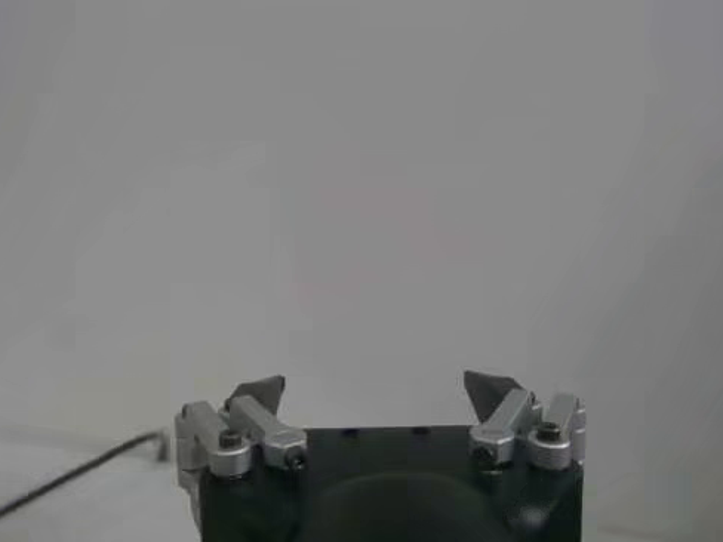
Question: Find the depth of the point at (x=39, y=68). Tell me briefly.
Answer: Estimated at 18.1 inches.

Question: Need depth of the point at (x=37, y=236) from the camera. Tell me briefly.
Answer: The depth is 19.3 inches.

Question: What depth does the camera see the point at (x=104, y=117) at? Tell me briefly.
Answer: Estimated at 18.0 inches.

